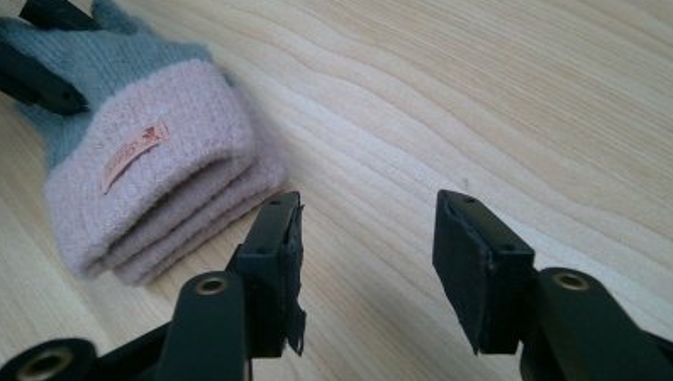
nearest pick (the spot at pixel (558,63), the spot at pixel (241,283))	The spot at pixel (241,283).
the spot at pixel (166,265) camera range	14.8 cm.
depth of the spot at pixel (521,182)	15.6 cm.
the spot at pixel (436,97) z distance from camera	17.6 cm.
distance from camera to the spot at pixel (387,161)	16.4 cm.
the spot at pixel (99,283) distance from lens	14.9 cm.
